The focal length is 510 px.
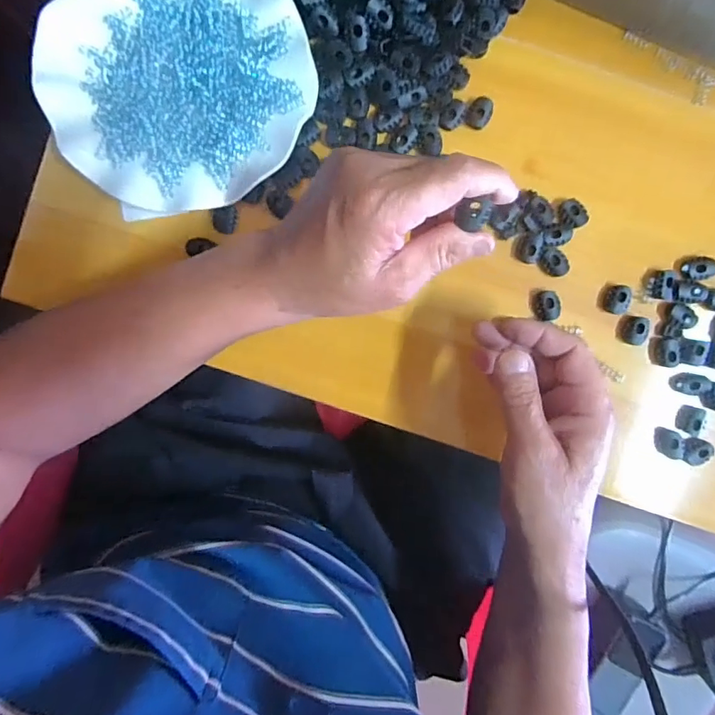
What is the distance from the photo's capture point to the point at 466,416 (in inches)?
14.63

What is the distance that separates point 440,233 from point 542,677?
0.906 ft

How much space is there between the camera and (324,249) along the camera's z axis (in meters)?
0.246

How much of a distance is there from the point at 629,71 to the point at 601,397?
0.824ft

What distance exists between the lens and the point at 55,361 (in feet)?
0.988

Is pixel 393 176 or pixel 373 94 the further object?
pixel 373 94

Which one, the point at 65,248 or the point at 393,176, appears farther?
the point at 65,248

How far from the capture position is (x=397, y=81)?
34.4cm

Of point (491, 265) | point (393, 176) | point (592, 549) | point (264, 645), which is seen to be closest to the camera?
point (393, 176)

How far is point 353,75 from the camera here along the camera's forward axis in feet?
1.123

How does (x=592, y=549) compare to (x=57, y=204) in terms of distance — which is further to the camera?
(x=592, y=549)

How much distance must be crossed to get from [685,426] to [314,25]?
396 millimetres

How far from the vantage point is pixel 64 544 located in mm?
448

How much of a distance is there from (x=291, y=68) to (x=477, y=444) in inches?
11.65

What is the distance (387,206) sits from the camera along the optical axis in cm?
22.6

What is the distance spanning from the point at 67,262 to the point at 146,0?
19.4 cm

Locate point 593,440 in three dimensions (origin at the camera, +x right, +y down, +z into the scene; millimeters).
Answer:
(132, 45, 277)

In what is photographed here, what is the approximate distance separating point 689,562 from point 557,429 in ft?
1.476

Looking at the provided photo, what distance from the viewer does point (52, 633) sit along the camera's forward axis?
0.825ft

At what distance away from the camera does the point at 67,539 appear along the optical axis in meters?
0.449

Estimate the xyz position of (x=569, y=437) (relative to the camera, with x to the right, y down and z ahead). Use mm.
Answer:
(120, 44, 281)

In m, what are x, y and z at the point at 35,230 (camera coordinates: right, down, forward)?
(-0.234, -0.094, 0.379)

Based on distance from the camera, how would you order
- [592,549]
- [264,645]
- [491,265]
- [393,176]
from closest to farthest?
[393,176]
[264,645]
[491,265]
[592,549]
